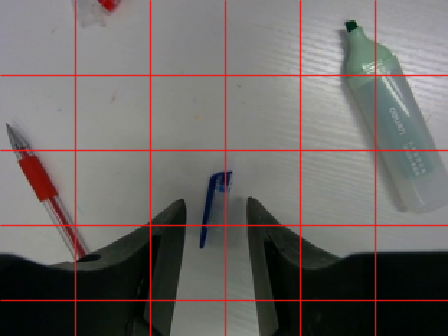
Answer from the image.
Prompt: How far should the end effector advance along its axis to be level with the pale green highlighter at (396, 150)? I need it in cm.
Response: 1.5 centimetres.

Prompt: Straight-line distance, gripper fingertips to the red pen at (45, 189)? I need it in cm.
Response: 11.2 centimetres.

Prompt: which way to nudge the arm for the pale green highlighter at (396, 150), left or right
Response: Right.

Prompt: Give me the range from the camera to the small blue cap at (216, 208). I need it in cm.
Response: 16.5 centimetres.

